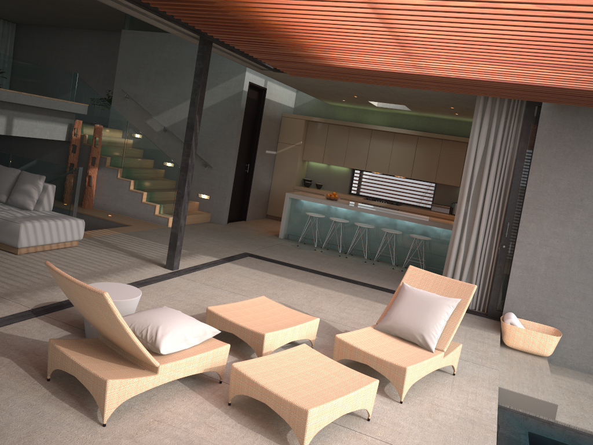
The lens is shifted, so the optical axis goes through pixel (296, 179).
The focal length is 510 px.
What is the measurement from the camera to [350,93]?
9.55m

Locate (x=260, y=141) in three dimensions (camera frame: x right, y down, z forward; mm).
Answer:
(-797, -859, 11448)

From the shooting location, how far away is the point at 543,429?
454 cm

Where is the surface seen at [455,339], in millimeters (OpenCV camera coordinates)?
(1751, 1765, 5636)

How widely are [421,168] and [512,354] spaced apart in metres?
5.76

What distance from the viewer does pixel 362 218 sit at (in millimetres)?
9556

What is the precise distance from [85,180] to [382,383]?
7766mm

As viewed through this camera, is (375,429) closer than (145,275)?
Yes

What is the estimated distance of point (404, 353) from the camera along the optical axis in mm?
4223

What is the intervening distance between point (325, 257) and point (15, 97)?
5.89 meters

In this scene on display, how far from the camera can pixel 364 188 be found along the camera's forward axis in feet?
40.2

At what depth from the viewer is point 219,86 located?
10552 mm

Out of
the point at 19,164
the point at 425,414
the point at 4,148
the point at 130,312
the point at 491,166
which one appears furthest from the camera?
the point at 4,148

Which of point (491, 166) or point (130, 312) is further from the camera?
point (491, 166)

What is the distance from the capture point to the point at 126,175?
9779 mm

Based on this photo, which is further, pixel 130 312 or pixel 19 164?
pixel 19 164

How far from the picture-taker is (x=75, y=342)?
11.4 ft

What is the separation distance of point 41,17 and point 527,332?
48.2 ft

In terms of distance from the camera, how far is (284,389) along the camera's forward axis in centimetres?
325

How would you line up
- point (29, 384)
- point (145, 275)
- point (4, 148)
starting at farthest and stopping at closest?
point (4, 148) > point (145, 275) > point (29, 384)

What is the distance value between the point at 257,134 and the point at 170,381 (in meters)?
8.01

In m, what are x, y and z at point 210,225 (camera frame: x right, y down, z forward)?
(-1.72, 0.91, 10.21)

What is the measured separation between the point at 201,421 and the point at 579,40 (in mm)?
3480
